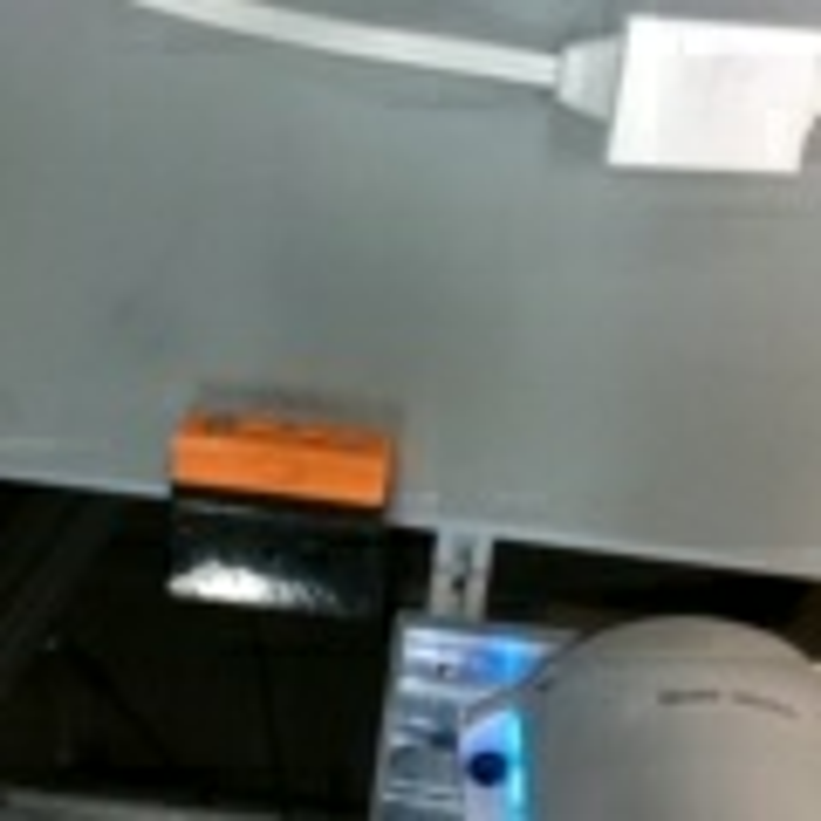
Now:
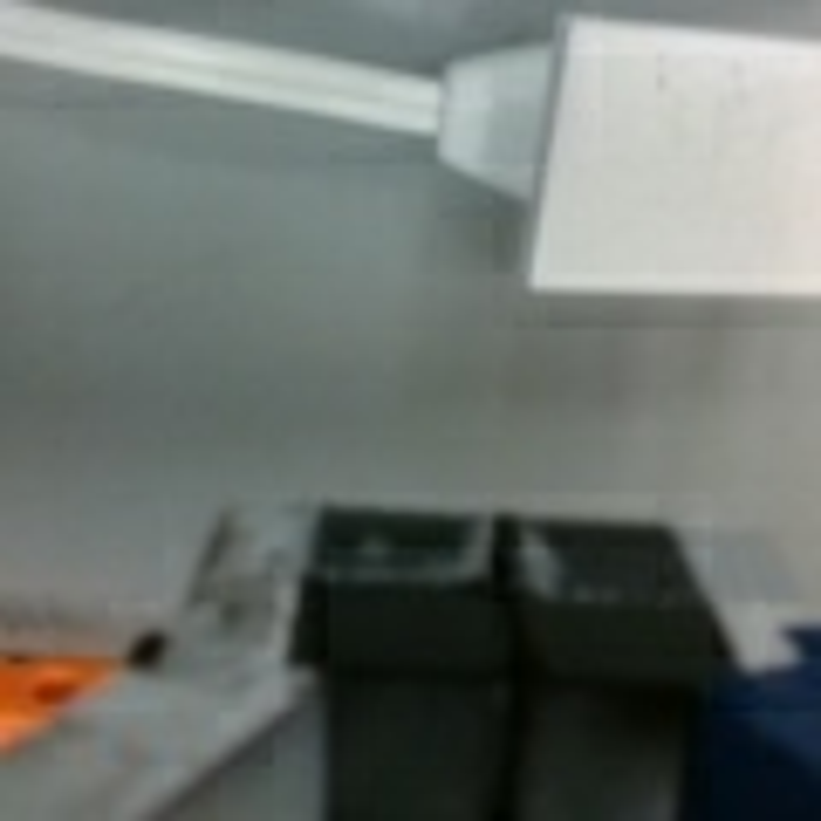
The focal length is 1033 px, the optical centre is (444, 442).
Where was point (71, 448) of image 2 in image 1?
[333, 285]
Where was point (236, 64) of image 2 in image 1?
[447, 44]
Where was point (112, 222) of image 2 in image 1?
[367, 143]
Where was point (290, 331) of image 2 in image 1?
[466, 209]
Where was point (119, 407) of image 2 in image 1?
[363, 258]
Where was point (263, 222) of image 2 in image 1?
[453, 141]
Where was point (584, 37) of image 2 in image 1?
[640, 19]
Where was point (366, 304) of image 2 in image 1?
[512, 191]
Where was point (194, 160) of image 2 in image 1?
[416, 105]
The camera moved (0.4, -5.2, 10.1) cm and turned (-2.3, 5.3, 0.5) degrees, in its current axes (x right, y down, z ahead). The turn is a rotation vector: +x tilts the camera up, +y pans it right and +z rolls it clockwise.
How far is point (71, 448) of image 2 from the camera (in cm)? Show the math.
In image 1: (333, 285)
Lens distortion: small
With the camera's turn undone = (333, 285) rotated by (2.3, -5.3, -0.5) degrees = (232, 241)
Shift in y = 241 - 448 = -207 px
Pixels from centre = 241 - 442 = -201 px
Depth = (focal length * move down - pixels from centre * move ahead) / shift = (1033 * (-5.2) - (-201) * 10.1) / (-207) = (-5371.6 - (-2030.1)) / (-207) = -3341.5 / (-207) = 16.1 cm
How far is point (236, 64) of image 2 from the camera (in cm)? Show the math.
In image 1: (447, 44)
Lens distortion: small
With the camera's turn undone = (447, 44) rotated by (2.3, -5.3, -0.5) degrees = (347, -6)
Shift in x = 347 - 236 = 111 px
Pixels from centre = 347 - 444 = -97 px
Depth = (focal length * move right - pixels from centre * move ahead) / shift = (1033 * 0.4 - (-97) * 10.1) / 111 = (413.2 - (-979.7)) / 111 = 1392.9 / 111 = 12.5 cm
